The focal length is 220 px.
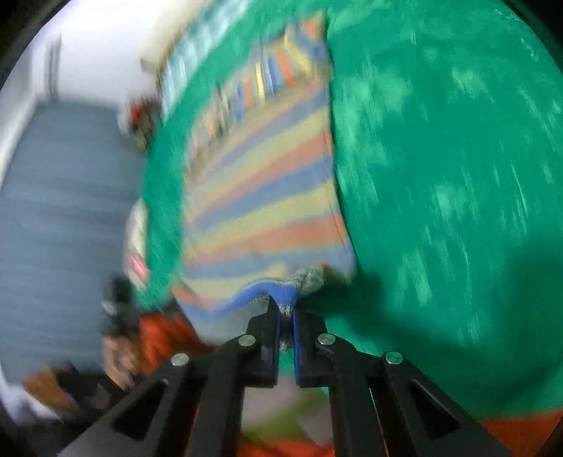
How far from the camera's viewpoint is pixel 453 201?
0.322 ft

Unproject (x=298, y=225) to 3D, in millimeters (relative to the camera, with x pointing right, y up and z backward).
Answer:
(12, 12, -186)

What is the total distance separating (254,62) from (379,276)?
1.304 feet

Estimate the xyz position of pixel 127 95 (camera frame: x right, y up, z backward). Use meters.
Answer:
(-1.846, 1.700, -1.577)

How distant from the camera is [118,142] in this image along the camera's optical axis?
5.687ft

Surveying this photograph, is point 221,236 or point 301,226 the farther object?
point 221,236

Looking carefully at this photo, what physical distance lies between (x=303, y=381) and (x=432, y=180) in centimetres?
12.9

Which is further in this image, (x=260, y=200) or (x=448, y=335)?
(x=260, y=200)

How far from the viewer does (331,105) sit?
0.557 feet

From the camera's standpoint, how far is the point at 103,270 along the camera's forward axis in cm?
146.4

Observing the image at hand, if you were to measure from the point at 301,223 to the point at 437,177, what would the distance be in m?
0.116

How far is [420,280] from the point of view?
0.113m

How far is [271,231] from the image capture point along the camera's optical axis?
0.208m

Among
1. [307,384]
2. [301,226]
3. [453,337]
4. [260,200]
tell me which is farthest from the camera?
[260,200]

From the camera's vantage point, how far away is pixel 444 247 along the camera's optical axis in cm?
10.3

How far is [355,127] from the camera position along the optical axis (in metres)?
0.151

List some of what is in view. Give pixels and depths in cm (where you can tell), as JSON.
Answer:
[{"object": "checked cover", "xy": [196, 59]}, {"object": "green bedspread", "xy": [440, 175], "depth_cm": 10.4}, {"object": "small toy", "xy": [140, 116], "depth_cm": 173.9}]

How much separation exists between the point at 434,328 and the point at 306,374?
3.71 inches
